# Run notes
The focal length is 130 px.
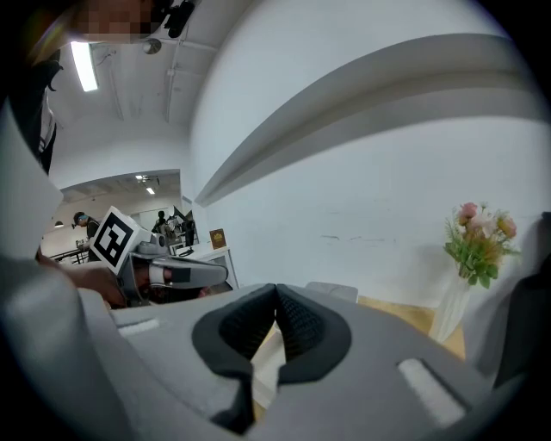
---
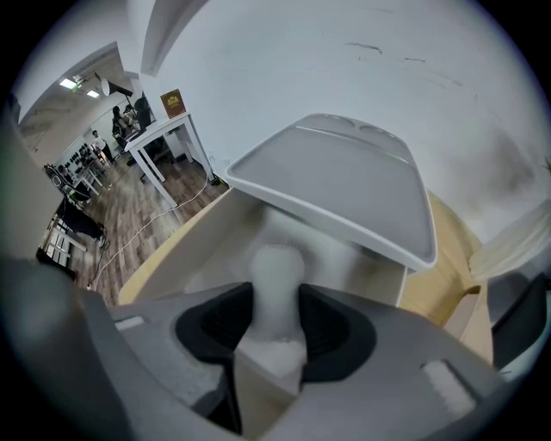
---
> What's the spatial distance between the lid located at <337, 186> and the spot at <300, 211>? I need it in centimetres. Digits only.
4.6
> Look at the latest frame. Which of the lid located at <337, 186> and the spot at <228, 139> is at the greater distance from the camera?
spot at <228, 139>
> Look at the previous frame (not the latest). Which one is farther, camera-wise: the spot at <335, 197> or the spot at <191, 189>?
spot at <191, 189>
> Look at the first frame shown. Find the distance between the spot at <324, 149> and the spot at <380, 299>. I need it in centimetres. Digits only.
63.7
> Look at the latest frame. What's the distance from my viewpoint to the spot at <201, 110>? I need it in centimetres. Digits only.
65.7
